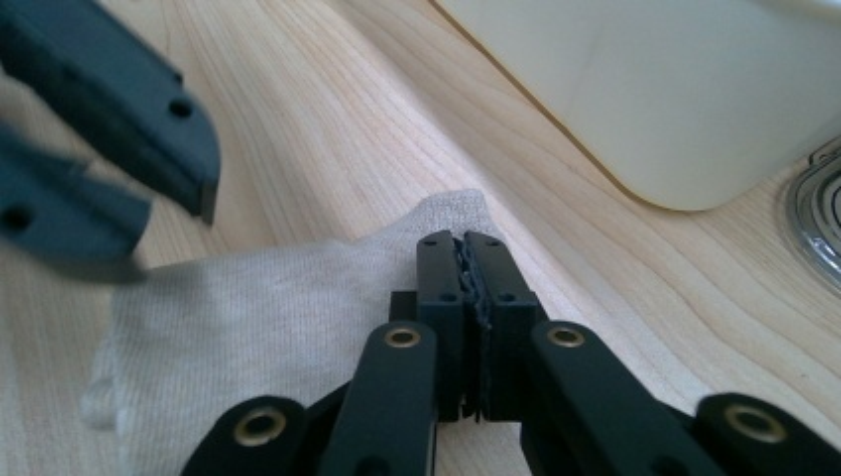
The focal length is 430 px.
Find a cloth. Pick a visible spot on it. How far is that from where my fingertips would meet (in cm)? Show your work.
Where the fingertips would meet: pixel (453, 263), depth ≈ 11.2 cm
Cloth: pixel (240, 326), depth ≈ 10.6 cm
Ahead = object depth − fingertip depth = 10.6 − 11.2 = -0.6 cm
Right of the fingertips ≈ -5.3 cm
Down from the fingertips ≈ 1.5 cm
Total distance = √(ahead² + right² + down²) = √((-0.6)² + (-5.3)² + 1.5²) = 5.5 cm
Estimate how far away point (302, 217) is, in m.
0.143
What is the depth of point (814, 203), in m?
0.152
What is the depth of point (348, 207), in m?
0.146
